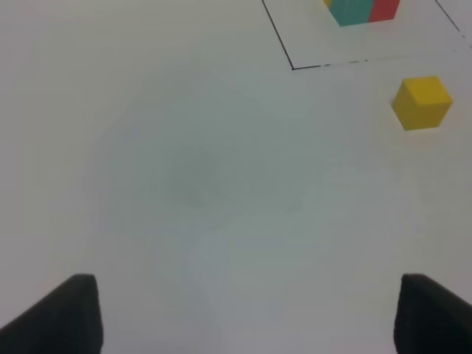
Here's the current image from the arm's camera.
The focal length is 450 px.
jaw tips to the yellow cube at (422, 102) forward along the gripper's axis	35.0 cm
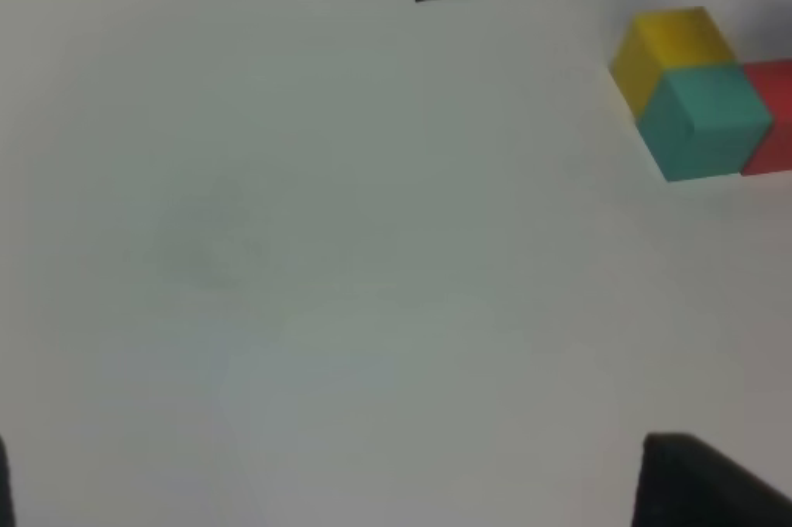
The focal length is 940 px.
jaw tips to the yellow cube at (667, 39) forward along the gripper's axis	36.9 cm
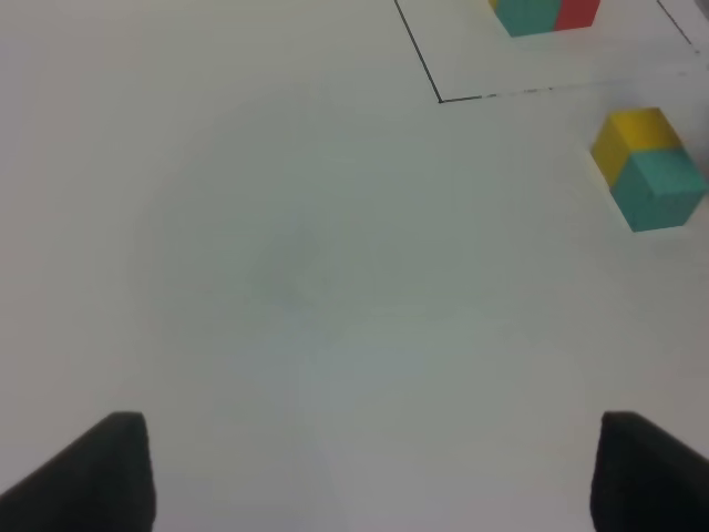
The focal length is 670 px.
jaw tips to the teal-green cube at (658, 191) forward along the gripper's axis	31.9 cm
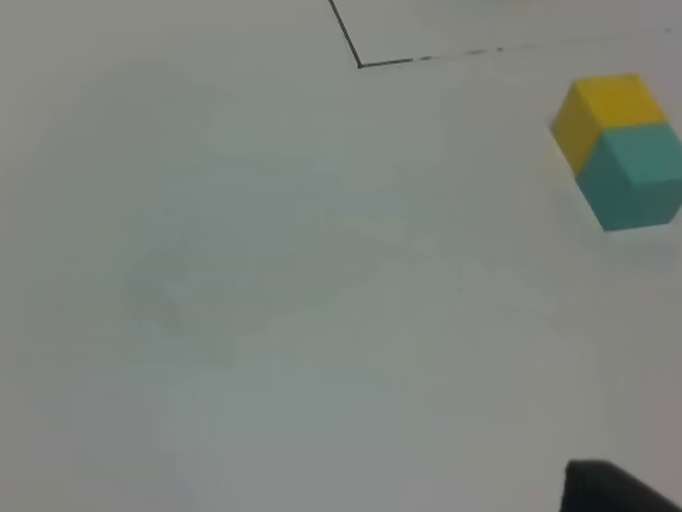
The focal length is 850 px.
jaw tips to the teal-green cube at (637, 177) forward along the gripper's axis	32.1 cm
